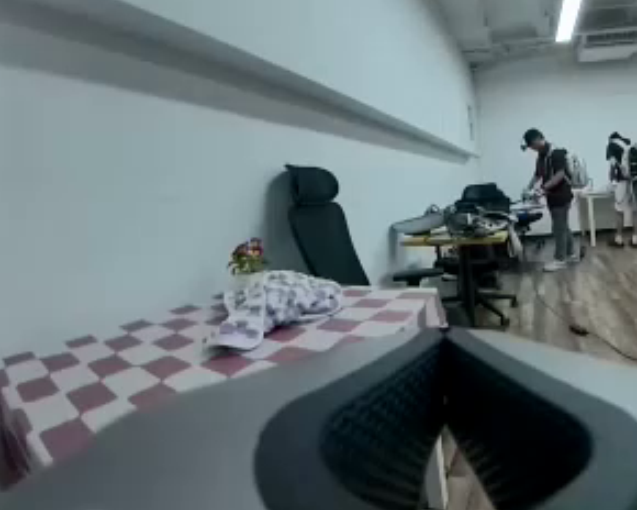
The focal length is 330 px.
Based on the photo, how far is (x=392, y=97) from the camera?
5.958 feet

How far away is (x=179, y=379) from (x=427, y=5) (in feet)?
10.972

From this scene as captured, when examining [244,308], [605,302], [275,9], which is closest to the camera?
[244,308]

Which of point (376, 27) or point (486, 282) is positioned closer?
point (376, 27)

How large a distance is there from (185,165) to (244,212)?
0.901ft

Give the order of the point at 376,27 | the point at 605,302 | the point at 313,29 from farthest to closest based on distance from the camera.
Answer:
the point at 605,302 → the point at 376,27 → the point at 313,29

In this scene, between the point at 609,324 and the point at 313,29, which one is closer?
the point at 313,29

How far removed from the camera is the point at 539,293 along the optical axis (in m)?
2.404

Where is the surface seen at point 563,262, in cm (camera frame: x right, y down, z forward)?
(247.0, 21.2, 284.6)

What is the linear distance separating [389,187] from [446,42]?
2228mm

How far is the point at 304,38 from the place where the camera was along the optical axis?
3.698 ft

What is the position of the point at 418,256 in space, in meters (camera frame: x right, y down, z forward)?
(0.782, 0.028, 2.607)

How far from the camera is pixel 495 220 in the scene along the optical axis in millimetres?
1702

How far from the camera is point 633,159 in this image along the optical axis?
8.099 ft

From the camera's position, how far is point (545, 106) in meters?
3.558

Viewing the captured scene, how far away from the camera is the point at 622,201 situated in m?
2.719

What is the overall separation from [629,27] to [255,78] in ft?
15.592

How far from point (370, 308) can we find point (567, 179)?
305.1 centimetres

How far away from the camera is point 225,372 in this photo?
56.6 cm

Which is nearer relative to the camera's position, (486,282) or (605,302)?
(605,302)

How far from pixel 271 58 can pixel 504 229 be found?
1456 mm

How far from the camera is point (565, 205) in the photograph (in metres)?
2.682

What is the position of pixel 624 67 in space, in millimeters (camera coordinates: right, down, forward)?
(4175, -2494, 2749)
